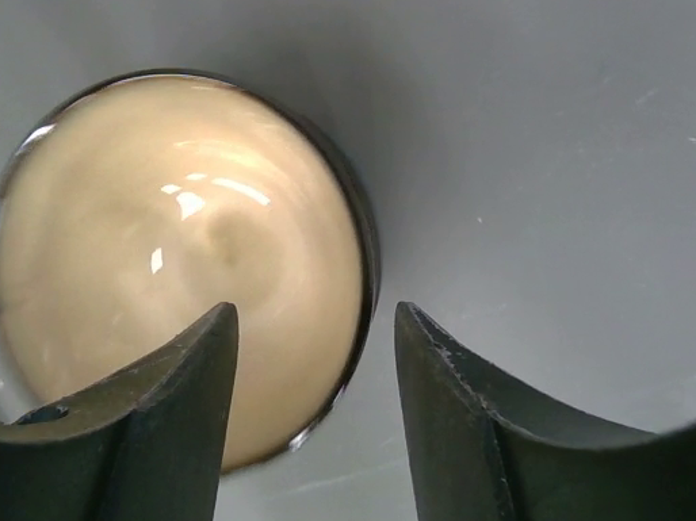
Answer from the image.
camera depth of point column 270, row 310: 8.5 inches.
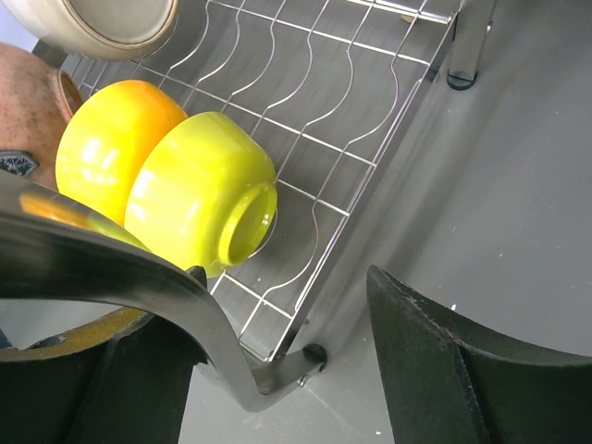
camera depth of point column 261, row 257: 12.5 inches.
